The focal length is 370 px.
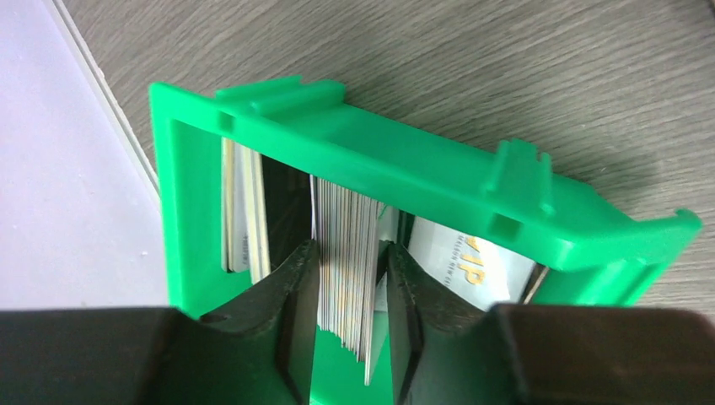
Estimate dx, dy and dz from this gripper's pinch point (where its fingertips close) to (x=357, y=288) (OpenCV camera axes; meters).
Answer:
(0.002, 0.018, 0.006)

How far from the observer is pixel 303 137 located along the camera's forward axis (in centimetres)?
10.6

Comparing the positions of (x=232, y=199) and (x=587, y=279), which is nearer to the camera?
(x=587, y=279)

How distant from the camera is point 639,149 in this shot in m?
0.136

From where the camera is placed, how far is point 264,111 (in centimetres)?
12.0

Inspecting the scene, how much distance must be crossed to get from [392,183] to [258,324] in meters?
0.050

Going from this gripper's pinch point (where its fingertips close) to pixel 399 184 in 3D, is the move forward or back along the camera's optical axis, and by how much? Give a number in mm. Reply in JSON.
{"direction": "back", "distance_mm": 52}

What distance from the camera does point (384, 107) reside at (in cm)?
17.4

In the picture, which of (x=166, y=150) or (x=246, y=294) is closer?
(x=246, y=294)

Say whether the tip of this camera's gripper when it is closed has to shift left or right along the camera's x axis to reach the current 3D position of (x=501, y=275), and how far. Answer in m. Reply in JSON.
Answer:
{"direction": "right", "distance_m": 0.060}

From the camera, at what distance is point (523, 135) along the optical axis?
0.499ft

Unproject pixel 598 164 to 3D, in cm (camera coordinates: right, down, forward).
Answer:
(9.6, -1.6, 14.4)

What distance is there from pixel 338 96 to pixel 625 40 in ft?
0.371

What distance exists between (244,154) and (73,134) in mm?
259

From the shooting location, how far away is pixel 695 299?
148 mm

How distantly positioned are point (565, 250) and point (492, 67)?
0.092 meters

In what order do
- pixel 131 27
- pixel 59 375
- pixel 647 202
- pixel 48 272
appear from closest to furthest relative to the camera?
pixel 59 375
pixel 647 202
pixel 131 27
pixel 48 272

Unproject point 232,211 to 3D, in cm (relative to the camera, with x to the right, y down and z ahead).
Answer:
(-5.5, 0.3, 15.9)

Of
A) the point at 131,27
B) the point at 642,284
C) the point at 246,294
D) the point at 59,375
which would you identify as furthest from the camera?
the point at 131,27

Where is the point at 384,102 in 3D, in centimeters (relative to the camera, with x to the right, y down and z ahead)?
(1.3, -4.9, 17.3)

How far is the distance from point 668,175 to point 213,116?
164 millimetres

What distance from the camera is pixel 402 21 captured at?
156 mm

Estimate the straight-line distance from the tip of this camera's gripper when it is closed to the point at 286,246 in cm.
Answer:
3.2

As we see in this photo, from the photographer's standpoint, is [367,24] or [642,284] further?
[367,24]

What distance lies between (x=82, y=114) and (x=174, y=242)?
243 millimetres

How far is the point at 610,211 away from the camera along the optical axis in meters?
0.133

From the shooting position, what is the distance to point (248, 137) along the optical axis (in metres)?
0.114
